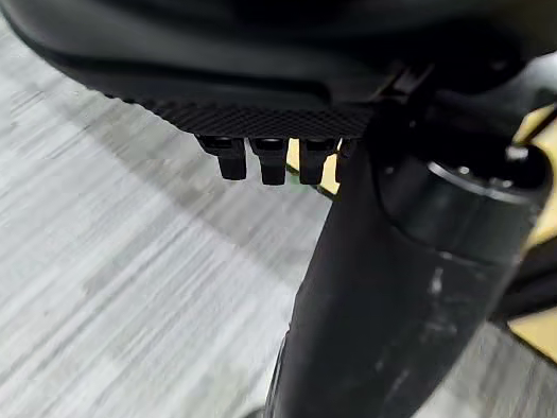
Of the point at x=71, y=417 and the point at x=19, y=283, the more remote from the camera is the point at x=19, y=283.
Given the point at x=3, y=285 and the point at x=428, y=227, the farther one from the lens is the point at x=3, y=285.
Ranking the point at x=56, y=270 and the point at x=55, y=101 by depth, the farther comes out as the point at x=55, y=101.
The point at x=488, y=225 lies at roughly five centimetres from the camera.
The estimated distance from the point at x=56, y=270 to the point at x=71, y=417 is twenty-seven centimetres.
